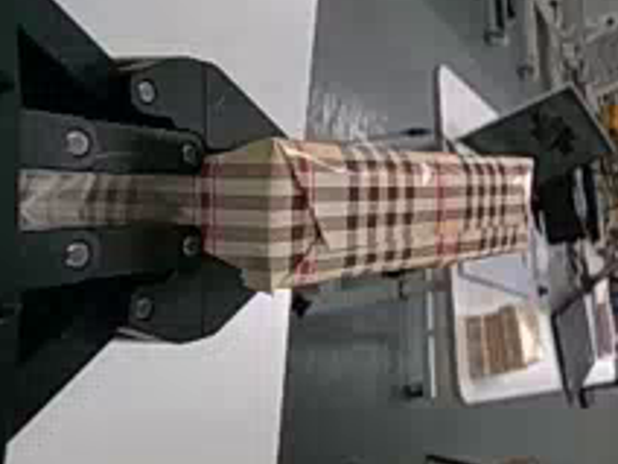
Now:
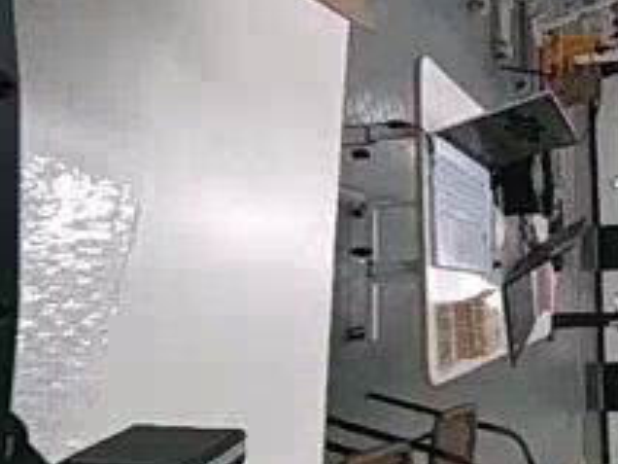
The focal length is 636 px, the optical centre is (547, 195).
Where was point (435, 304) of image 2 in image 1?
[464, 316]
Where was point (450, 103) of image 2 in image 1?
[471, 111]
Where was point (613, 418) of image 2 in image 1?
out of view
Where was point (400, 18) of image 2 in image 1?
hidden
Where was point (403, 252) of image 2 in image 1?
hidden
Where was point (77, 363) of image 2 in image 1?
out of view
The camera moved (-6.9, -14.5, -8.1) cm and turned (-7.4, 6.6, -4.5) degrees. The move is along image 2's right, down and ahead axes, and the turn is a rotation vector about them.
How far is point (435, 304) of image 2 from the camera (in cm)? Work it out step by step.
In image 1: (464, 316)
Lens distortion: small
Corrected for the turn = (464, 316) rotated by (7.4, -6.6, 4.5) degrees = (384, 224)
Parallax in y = 224 - 304 = -80 px
Pixels from centre = 224 - 195 = 29 px
Depth = (focal length * move down - pixels from centre * move ahead) / parallax = (636 * (-14.5) - 29 * (-8.1)) / (-80) = (-9222 - (-234.9)) / (-80) = -8987.1 / (-80) = 112.3 cm
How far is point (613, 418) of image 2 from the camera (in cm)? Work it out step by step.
In image 1: out of view, so can't triangulate
Depth by eye ~ 910.4 cm
